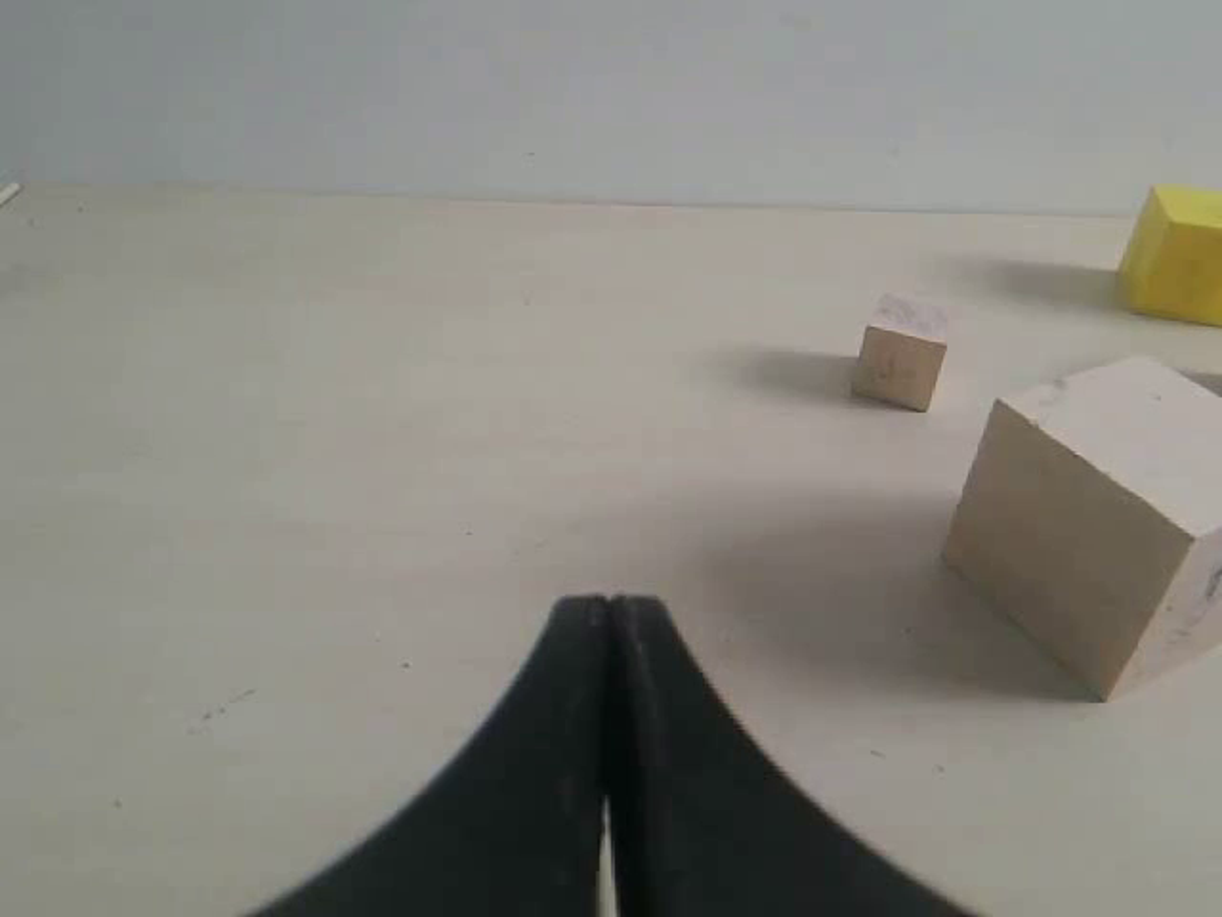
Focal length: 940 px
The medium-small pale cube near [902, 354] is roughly 37 mm across.
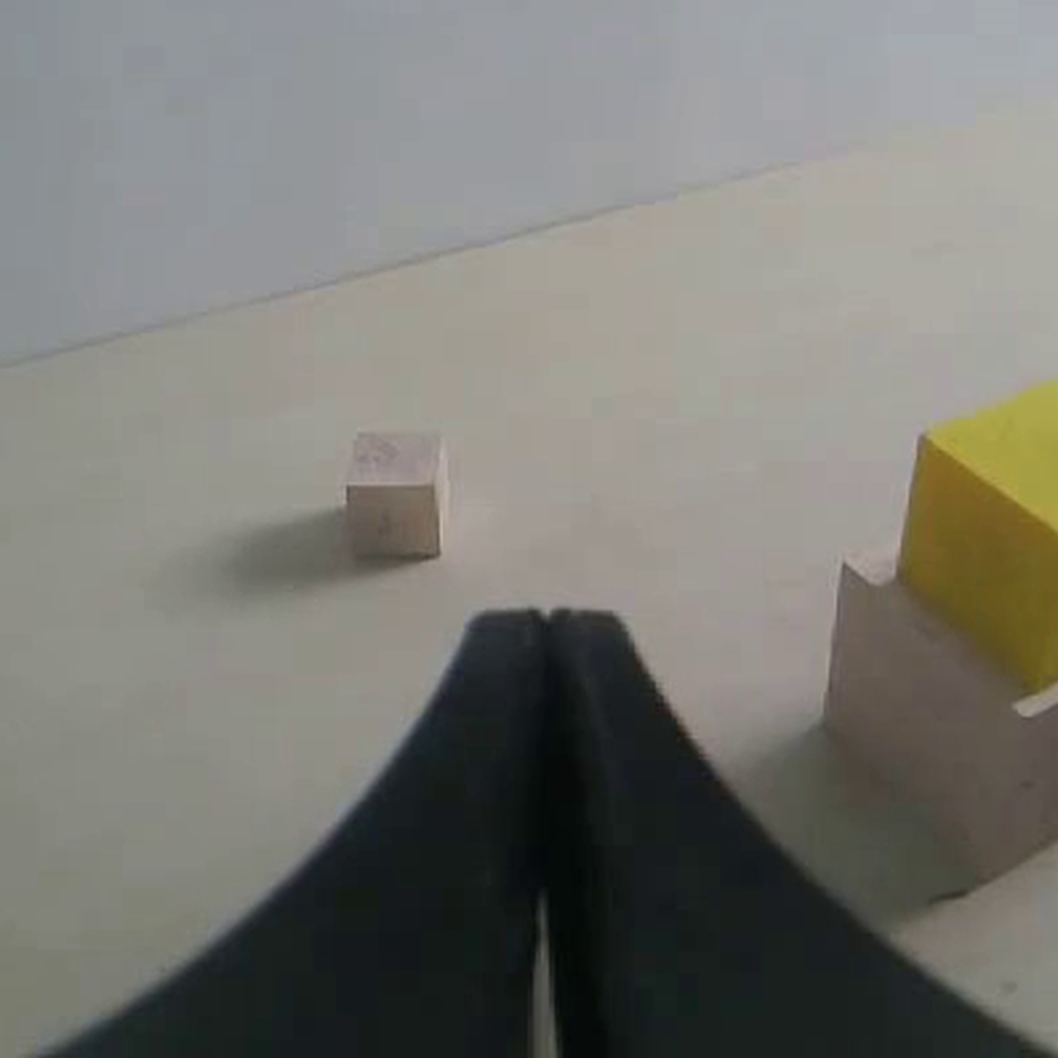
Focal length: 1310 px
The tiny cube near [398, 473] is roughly 43 mm across.
